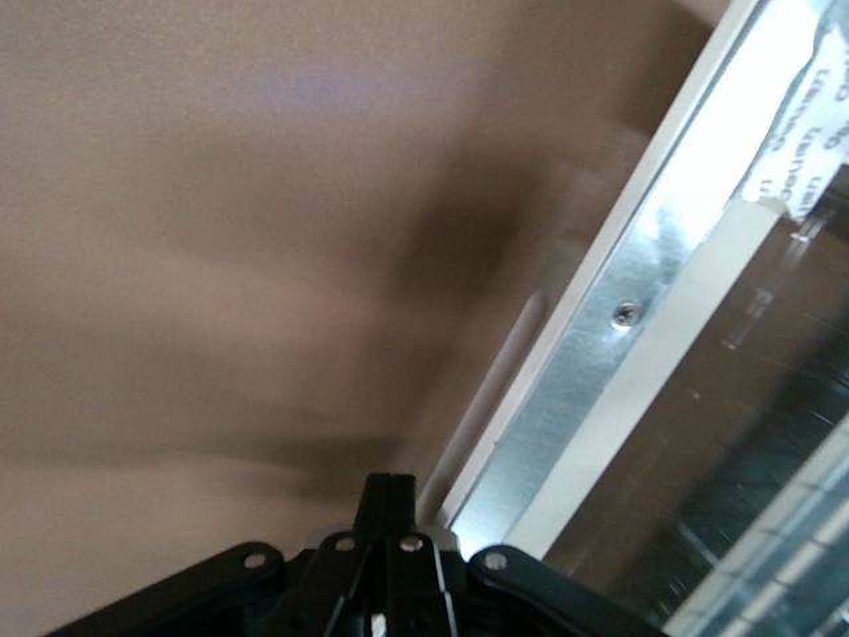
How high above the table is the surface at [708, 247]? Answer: It's 4.3 cm up.
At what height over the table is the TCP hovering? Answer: I'd estimate 2.6 cm.
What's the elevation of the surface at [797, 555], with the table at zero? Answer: Its height is 3.8 cm.
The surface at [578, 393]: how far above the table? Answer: Its height is 4.6 cm.
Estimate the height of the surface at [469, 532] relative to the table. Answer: It's 4.8 cm up.
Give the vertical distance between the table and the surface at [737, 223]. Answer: Its height is 4.4 cm.
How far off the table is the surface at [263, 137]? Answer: Its height is 0.0 cm.
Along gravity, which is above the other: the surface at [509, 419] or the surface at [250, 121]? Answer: It's the surface at [509, 419].
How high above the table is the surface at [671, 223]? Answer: Its height is 4.6 cm.
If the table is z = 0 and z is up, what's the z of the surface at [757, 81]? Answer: It's 4.6 cm up.
